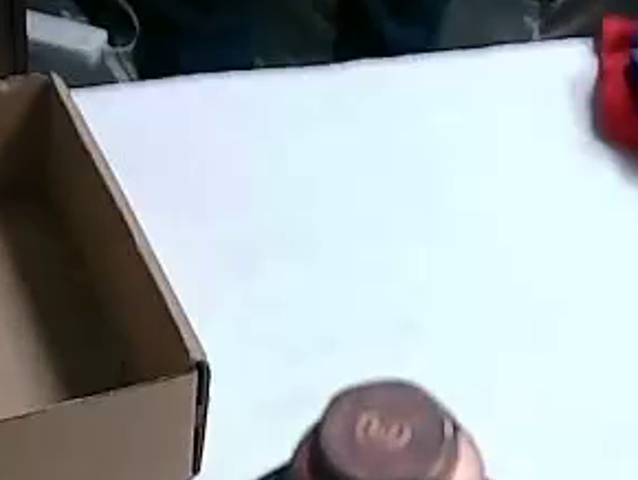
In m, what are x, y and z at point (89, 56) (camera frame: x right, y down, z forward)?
(-0.390, -0.312, 1.795)

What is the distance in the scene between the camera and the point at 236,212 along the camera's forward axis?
1.393 feet

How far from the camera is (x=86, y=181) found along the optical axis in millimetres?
354

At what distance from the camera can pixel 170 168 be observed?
44.1cm

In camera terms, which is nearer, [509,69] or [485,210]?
[485,210]

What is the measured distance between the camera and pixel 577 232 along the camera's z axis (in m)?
0.447

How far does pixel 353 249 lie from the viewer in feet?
1.362

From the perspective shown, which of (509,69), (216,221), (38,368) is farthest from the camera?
(509,69)

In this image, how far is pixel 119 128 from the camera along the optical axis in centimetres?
45.9

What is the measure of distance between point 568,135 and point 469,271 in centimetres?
13.8

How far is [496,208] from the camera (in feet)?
1.490

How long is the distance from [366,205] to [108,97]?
0.430 ft

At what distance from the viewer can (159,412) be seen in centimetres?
27.6

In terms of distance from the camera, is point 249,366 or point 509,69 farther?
point 509,69

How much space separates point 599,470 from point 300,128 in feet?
0.733

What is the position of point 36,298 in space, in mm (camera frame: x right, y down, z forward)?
(-100, 21, 368)

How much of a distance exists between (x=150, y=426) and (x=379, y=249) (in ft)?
0.539

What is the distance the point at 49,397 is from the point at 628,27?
1.301 feet

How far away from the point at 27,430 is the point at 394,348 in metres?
0.153

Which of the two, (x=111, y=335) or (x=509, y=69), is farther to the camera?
(x=509, y=69)

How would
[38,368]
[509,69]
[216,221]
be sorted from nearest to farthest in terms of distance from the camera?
[38,368] → [216,221] → [509,69]

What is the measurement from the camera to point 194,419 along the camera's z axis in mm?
285

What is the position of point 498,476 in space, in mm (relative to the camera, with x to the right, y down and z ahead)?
(61, 80, 329)
